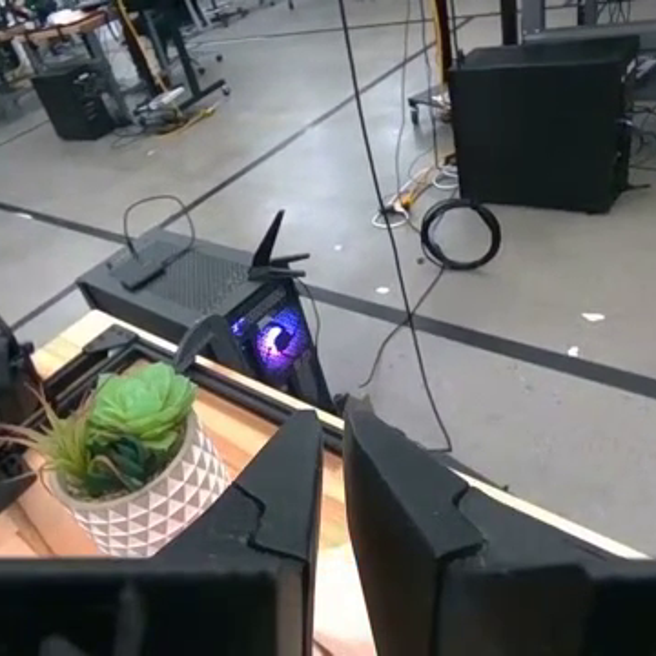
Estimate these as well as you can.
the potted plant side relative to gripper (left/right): left
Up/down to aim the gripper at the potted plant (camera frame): down
